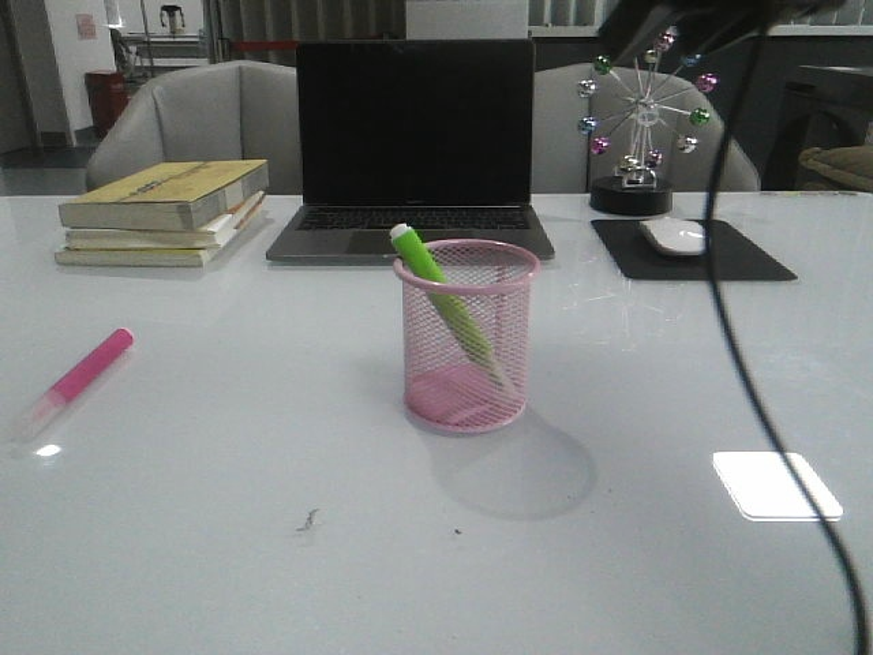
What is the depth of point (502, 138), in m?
0.865
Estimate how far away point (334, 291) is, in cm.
62.9
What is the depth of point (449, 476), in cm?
37.7
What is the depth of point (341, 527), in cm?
34.0
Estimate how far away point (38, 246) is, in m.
0.768
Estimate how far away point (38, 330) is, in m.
0.553
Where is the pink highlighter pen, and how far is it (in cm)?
(86, 370), 46.2 cm
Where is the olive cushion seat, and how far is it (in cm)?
(838, 168), 158.3 cm
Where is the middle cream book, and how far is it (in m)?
(212, 232), 0.697 m
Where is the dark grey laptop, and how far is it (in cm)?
(401, 142), 87.1 cm
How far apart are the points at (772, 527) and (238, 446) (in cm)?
29.8
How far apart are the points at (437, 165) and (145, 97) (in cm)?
64.6
